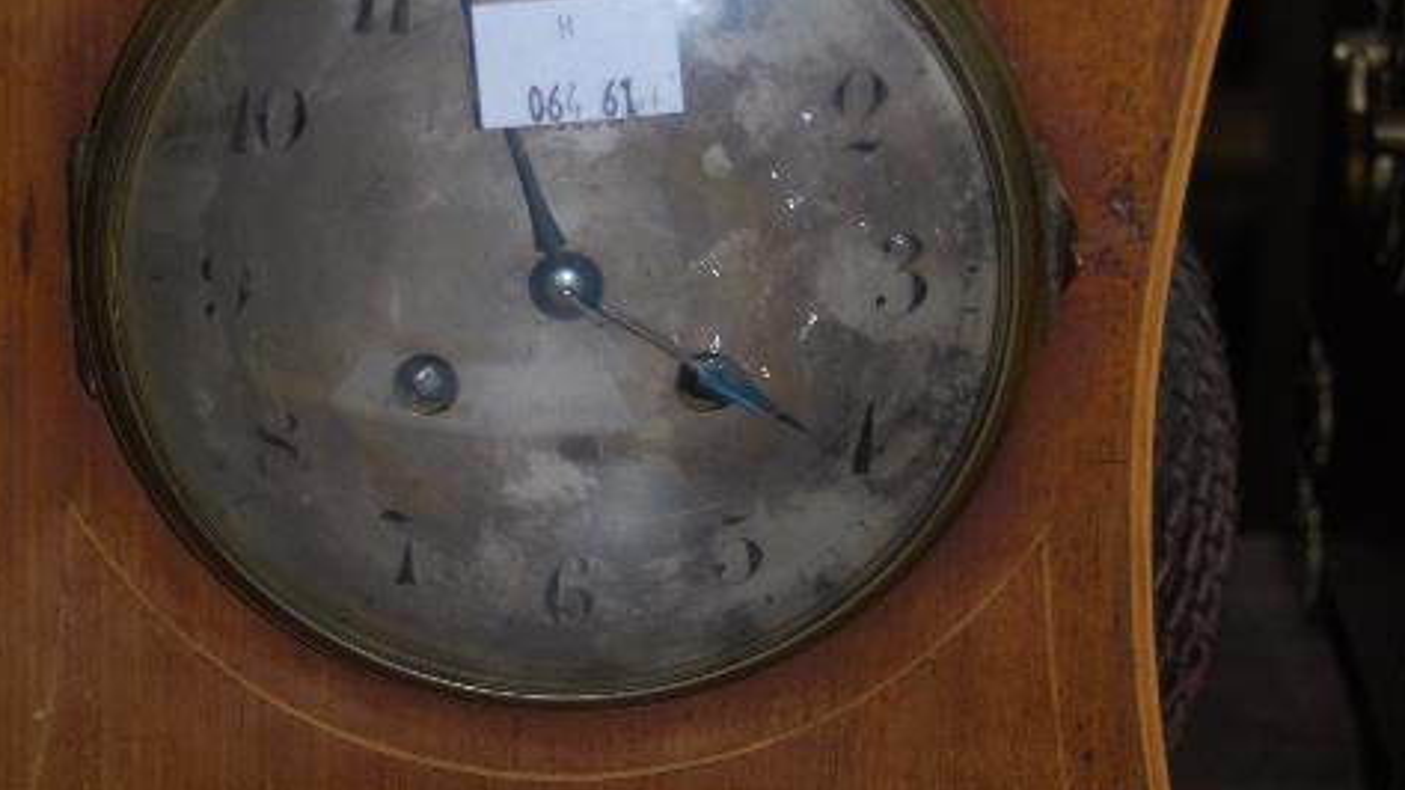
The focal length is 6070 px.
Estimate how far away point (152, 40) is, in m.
0.788
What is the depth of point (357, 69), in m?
0.786
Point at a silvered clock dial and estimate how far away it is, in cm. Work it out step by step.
Pixel: (559, 247)
Opposite edges: (78, 247), (1041, 256)
Size in the image = √((1041 - 78)² + (256 - 247)²) = 963 px
Physical size ≈ 12.6 cm
Distance = focal length · physical size / size in the image = 6070 · 12.6 / 963 = 79.4 cm
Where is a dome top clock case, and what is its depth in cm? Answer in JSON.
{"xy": [565, 515], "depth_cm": 80.3}
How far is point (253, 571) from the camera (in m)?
0.810
